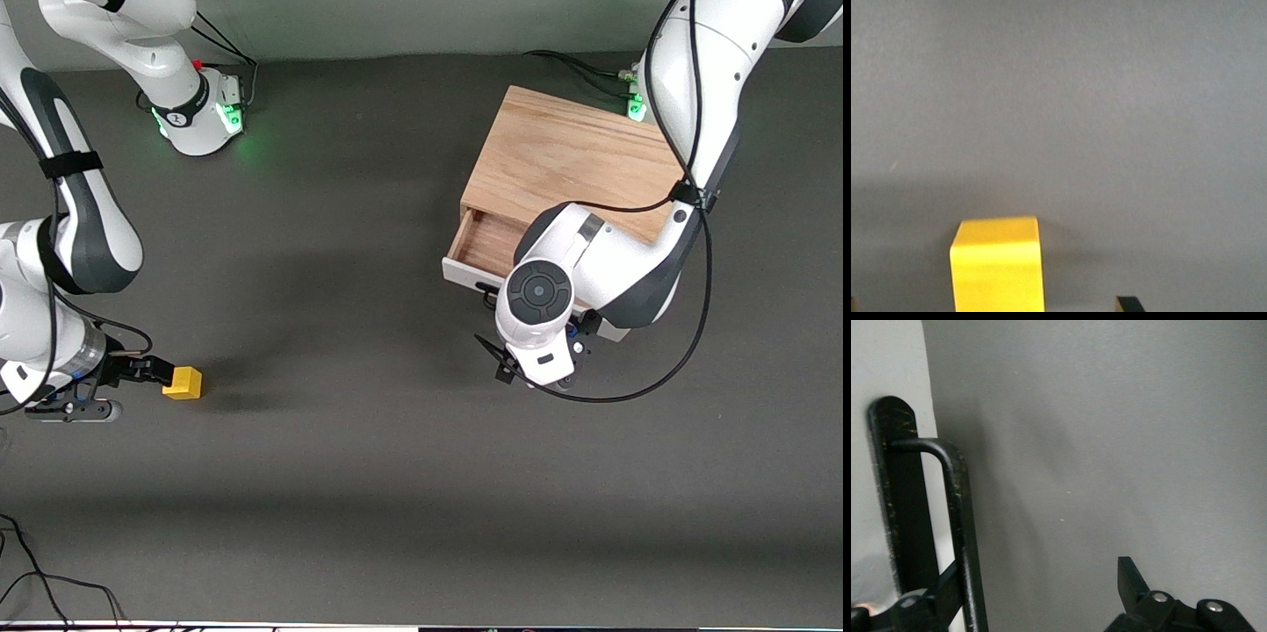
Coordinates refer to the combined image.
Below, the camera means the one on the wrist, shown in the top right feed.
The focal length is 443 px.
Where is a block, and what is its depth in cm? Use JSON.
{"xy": [998, 272], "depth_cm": 24.2}
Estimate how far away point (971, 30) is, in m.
0.274
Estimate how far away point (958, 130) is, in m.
0.283
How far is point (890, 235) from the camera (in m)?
0.292
